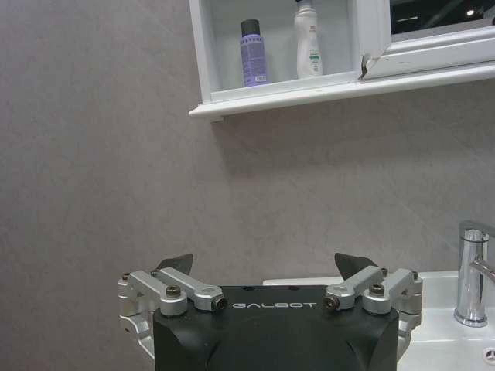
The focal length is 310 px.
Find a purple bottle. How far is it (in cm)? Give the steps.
Pixel: (253, 52)
Edges: (248, 19), (256, 85)
Size in the image = sqrt((256 - 248)^2 + (85 - 19)^2) = 66 px
Physical size ≈ 12.2 cm
Depth = focal length * physical size / size in the image = 310 * 12.2 / 66 = 57.3 cm
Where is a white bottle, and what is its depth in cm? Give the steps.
Pixel: (308, 39)
Edges: (296, 39), (317, 38)
Size in the image = sqrt((317 - 296)^2 + (39 - 38)^2) = 21 px
Physical size ≈ 3.8 cm
Depth = focal length * physical size / size in the image = 310 * 3.8 / 21 = 56.1 cm
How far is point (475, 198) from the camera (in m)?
0.585
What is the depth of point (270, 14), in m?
0.576
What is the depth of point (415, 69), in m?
0.459
